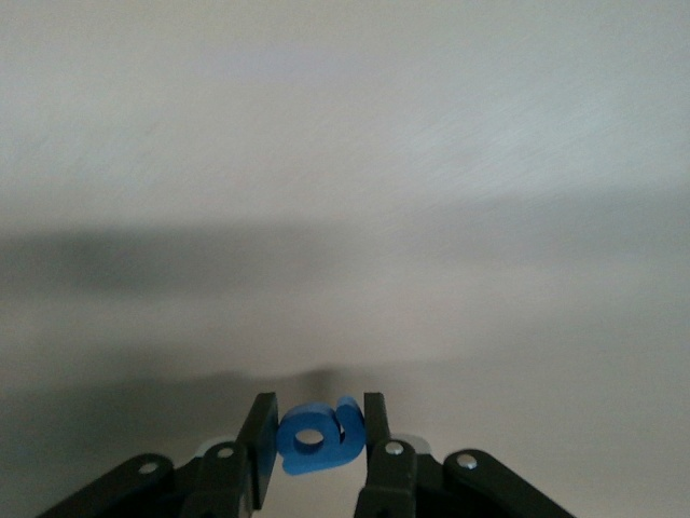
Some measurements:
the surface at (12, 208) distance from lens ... 0.182 metres
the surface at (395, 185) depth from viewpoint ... 0.184 metres
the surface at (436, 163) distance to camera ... 0.183 metres
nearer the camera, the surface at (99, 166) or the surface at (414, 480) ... The surface at (414, 480)
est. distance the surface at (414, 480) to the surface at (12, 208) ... 0.198 metres
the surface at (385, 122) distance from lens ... 0.180 metres
